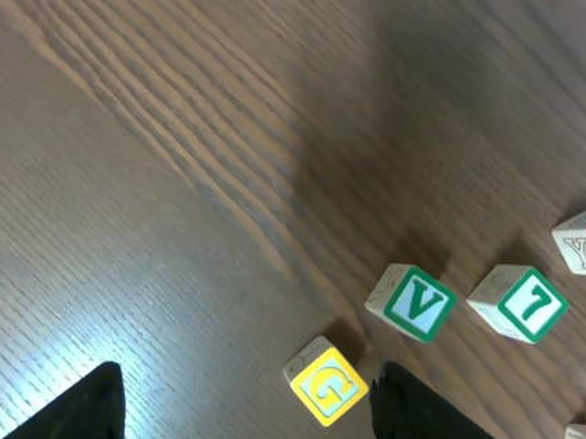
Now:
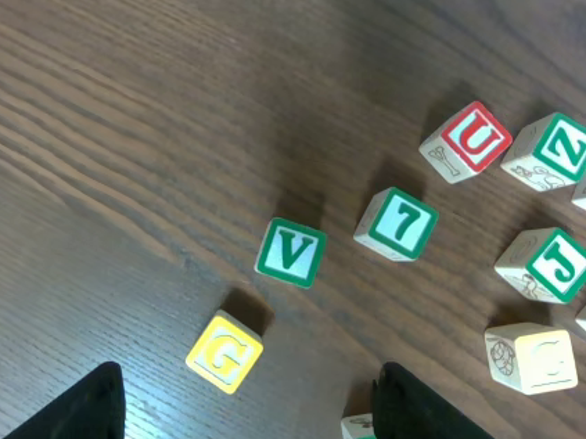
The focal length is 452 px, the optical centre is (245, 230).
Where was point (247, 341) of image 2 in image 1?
[354, 379]
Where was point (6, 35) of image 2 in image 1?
[179, 4]
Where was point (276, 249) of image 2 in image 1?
[406, 297]
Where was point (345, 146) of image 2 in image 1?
[483, 209]
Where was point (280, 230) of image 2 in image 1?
[415, 279]
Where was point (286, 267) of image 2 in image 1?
[410, 317]
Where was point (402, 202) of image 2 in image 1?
[537, 284]
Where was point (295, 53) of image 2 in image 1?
[459, 103]
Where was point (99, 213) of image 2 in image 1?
[227, 209]
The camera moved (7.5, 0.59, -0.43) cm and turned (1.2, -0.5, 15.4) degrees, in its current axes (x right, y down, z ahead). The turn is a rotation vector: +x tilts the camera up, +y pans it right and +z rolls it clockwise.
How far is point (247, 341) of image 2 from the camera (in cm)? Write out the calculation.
Match in image 1: (354, 379)
Lens distortion: small
Without the rotation = (354, 379) rotated by (-1.2, 0.5, -15.4) degrees = (396, 355)
Parallax in x = 396 - 247 = 149 px
Pixels from centre = 396 - 245 = 151 px
Depth = (focal length * move right - pixels from centre * move ahead) / parallax = (452 * 7.5 - 151 * (-0.43)) / 149 = (3390 - (-64.93)) / 149 = 3454.93 / 149 = 23.2 cm
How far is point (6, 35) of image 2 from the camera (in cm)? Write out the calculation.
Match in image 1: (179, 4)
Lens distortion: small
Without the rotation = (179, 4) rotated by (-1.2, 0.5, -15.4) degrees = (128, 41)
Parallax in x = 128 - 6 = 122 px
Pixels from centre = 128 - 245 = -117 px
Depth = (focal length * move right - pixels from centre * move ahead) / parallax = (452 * 7.5 - (-117) * (-0.43)) / 122 = (3390 - 50.31) / 122 = 3339.69 / 122 = 27.4 cm
